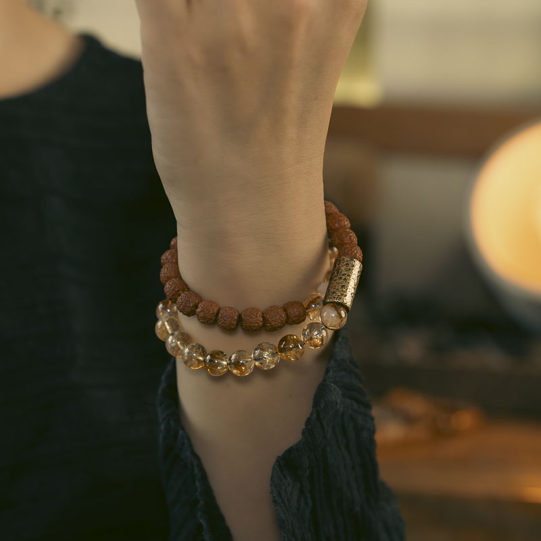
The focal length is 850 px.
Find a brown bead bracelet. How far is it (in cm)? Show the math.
Location: (253, 314)
Edge pixels: (178, 310), (360, 249)
Apparent span = sqrt((360 - 178)^2 + (310 - 249)^2) = 192 px
Real span: about 6.8 cm
Distance = focal length * real span / apparent span = 850 * 6.8 / 192 = 30.1 cm
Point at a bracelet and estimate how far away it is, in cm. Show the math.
Location: (288, 345)
Edge pixels: (174, 356), (359, 276)
Apparent span = sqrt((359 - 174)^2 + (356 - 276)^2) = 202 px
Real span: about 7.2 cm
Distance = focal length * real span / apparent span = 850 * 7.2 / 202 = 30.3 cm
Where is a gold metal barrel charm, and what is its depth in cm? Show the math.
Location: (343, 282)
Edge pixels: (337, 302), (350, 257)
Apparent span = sqrt((350 - 337)^2 + (302 - 257)^2) = 47 px
Real span: about 1.6 cm
Distance = focal length * real span / apparent span = 850 * 1.6 / 47 = 28.9 cm
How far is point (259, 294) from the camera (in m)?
0.301
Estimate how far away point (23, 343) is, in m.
0.400
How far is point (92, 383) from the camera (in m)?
0.405
